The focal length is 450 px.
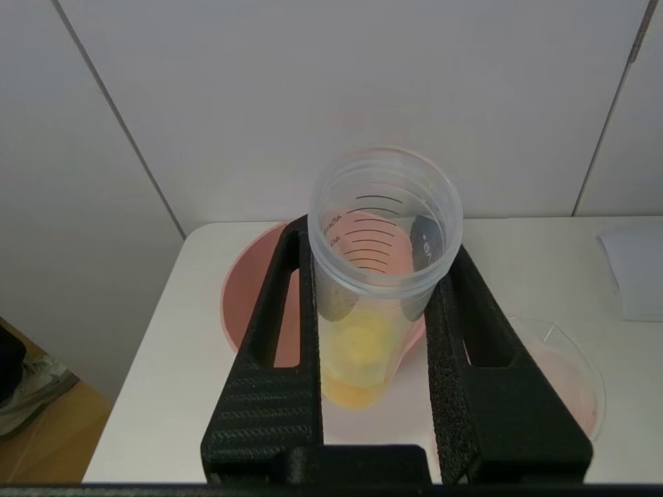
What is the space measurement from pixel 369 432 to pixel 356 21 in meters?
0.291

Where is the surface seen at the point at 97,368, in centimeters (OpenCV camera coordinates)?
(-43.7, 22.5, 82.5)

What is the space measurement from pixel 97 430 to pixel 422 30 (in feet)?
3.997

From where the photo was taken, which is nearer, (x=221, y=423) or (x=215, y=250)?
(x=221, y=423)

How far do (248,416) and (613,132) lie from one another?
390 millimetres

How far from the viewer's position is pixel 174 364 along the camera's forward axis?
375mm

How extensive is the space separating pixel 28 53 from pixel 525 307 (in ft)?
1.455

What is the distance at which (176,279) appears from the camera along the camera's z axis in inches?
17.14

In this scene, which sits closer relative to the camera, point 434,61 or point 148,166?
point 434,61

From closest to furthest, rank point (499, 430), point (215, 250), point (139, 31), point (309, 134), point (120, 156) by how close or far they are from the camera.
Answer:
point (499, 430), point (139, 31), point (309, 134), point (120, 156), point (215, 250)

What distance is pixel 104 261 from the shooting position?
21.63 inches

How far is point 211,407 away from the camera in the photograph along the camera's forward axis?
13.65 inches

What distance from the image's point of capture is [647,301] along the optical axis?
351mm

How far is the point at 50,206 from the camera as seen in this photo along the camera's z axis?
476 mm

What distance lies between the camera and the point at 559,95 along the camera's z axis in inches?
13.24

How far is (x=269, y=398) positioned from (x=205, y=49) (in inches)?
12.61

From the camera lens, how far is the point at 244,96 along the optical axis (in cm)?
35.8

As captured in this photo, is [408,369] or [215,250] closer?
[408,369]

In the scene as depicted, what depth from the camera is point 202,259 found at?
1.467 feet

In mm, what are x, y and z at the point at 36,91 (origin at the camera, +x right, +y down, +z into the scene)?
(-246, -131, 365)

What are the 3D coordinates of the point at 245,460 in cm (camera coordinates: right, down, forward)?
(-1.3, 3.1, 6.6)

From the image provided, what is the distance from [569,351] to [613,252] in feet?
0.343

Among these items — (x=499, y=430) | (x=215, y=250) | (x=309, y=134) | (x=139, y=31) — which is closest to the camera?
(x=499, y=430)
